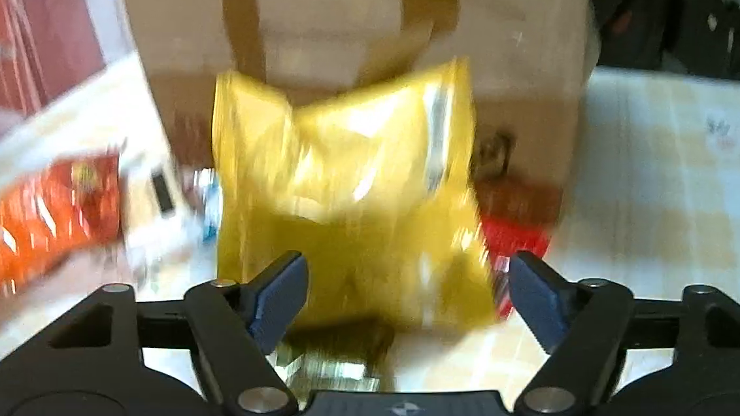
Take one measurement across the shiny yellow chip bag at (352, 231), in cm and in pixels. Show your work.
Physical size ≈ 10.3 cm
Endpoints: (345, 93), (357, 322)
Apparent size = √((357 - 345)² + (322 - 93)²) = 229 px
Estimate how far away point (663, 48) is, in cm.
118.1
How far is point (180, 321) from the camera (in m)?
0.079
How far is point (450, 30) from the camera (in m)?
0.223
